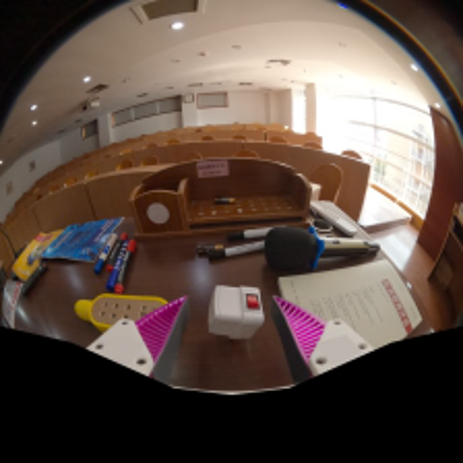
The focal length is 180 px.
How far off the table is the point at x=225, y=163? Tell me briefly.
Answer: Its height is 0.126 m.
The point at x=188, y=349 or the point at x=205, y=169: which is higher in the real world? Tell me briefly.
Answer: The point at x=205, y=169 is higher.
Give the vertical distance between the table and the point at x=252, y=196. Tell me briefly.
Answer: Its height is 0.037 m.
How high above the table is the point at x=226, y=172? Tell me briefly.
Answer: Its height is 0.103 m.
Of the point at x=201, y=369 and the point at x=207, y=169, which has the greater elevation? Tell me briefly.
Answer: The point at x=207, y=169 is higher.
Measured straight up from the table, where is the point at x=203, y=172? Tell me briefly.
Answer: It's 0.108 m up.
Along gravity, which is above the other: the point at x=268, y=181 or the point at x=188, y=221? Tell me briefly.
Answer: It's the point at x=268, y=181.
